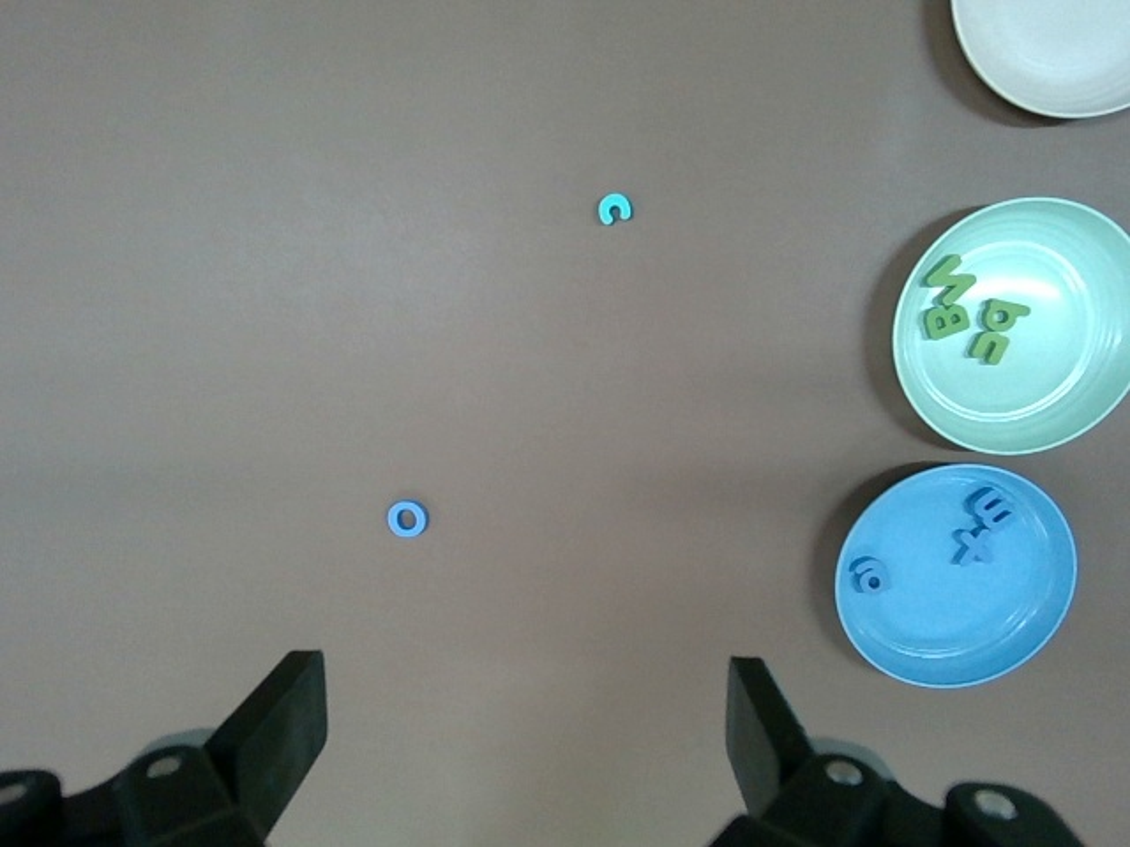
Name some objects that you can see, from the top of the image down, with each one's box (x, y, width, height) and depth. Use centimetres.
- white plate: [952, 0, 178, 118], 51.1 cm
- light green plate: [893, 198, 237, 255], 54.5 cm
- green letter: [925, 254, 51, 51], 53.4 cm
- green letter: [982, 298, 49, 34], 53.9 cm
- green letter: [923, 305, 46, 36], 53.9 cm
- green letter: [969, 332, 39, 33], 54.4 cm
- blue plate: [835, 464, 242, 224], 58.3 cm

